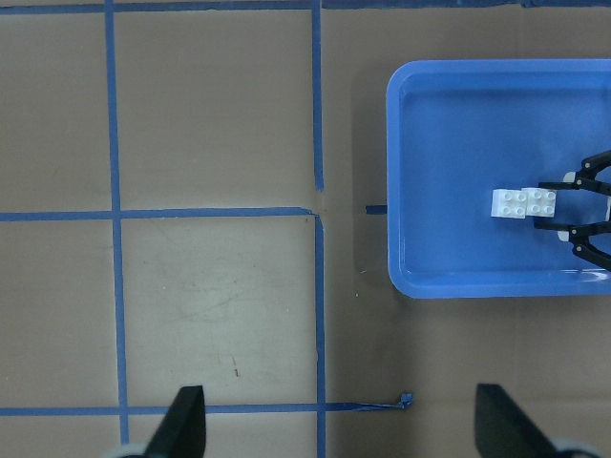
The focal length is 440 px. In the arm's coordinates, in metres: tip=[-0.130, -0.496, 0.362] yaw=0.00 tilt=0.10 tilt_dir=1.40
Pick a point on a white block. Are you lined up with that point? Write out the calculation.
White block: at (508, 200)
Going straight down, the gripper lands at: (316, 274)
Offset right in the image ≈ 0.220 m
Offset up in the image ≈ 0.083 m
Image right, in the arm's axes = (cos(yaw), sin(yaw)) = (cos(0.00), sin(0.00)) = (1.000, 0.000)
Image up, in the arm's axes = (-sin(yaw), cos(yaw)) = (0.000, 1.000)
Move = offset right * image right + offset up * image up = 0.220 * (1.000, 0.000) + 0.083 * (0.000, 1.000) = (0.220, 0.083) m
Target = tip + move = (-0.130, -0.496) + (0.220, 0.083) = (0.090, -0.413) m
Distance to move = sqrt(0.220^2 + 0.083^2) = 0.235 m
Lined up (within 0.02 m)? 0.235 >= 0.02, so no
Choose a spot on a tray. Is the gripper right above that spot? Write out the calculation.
Tray: at (475, 126)
Going straight down, the gripper lands at: (316, 274)
Offset right in the image ≈ 0.190 m
Offset up in the image ≈ 0.171 m
Image right, in the arm's axes = (cos(yaw), sin(yaw)) = (cos(0.00), sin(0.00)) = (1.000, 0.000)
Image up, in the arm's axes = (-sin(yaw), cos(yaw)) = (0.000, 1.000)
Move = offset right * image right + offset up * image up = 0.190 * (1.000, 0.000) + 0.171 * (0.000, 1.000) = (0.190, 0.171) m
Target = tip + move = (-0.130, -0.496) + (0.190, 0.171) = (0.060, -0.325) m
Distance to move = sqrt(0.190^2 + 0.171^2) = 0.256 m
Lined up (within 0.02 m)? 0.256 >= 0.02, so no
